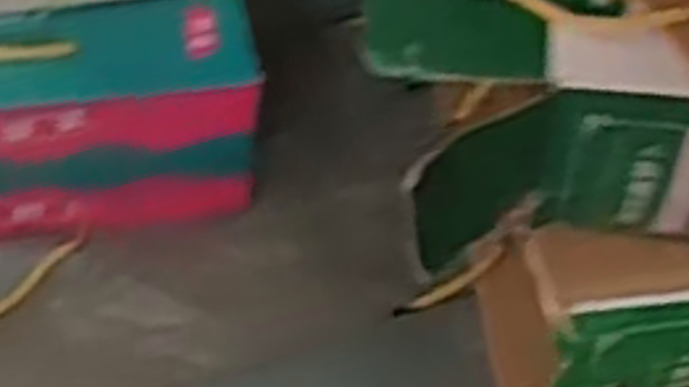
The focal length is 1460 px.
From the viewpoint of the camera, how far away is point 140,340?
0.909 metres

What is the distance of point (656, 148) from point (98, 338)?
1.236 feet

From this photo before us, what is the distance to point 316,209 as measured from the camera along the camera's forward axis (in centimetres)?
92.0

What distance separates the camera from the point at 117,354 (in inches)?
35.85

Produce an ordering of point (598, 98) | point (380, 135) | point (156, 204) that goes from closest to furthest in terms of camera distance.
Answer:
point (598, 98) → point (156, 204) → point (380, 135)

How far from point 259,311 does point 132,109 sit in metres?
0.168

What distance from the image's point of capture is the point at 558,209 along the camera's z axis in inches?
29.63

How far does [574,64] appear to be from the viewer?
2.283 feet

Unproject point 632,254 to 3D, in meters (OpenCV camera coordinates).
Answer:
(0.156, 0.033, 0.804)

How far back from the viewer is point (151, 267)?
35.97 inches

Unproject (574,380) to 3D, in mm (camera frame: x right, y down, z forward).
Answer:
(128, 104, 818)

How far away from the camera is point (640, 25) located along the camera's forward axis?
0.706m

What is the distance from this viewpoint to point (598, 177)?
0.732 m

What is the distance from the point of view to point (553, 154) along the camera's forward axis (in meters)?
0.698

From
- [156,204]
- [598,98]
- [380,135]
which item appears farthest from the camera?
[380,135]

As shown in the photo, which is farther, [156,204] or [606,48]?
[156,204]

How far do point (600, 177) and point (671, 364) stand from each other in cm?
15.5

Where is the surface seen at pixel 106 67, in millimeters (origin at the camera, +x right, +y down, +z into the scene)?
(-134, -71, 820)

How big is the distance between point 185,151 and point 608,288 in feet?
0.813

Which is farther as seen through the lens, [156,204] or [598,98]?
[156,204]

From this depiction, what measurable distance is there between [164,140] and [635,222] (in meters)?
0.263

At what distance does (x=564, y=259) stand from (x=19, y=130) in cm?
30.9
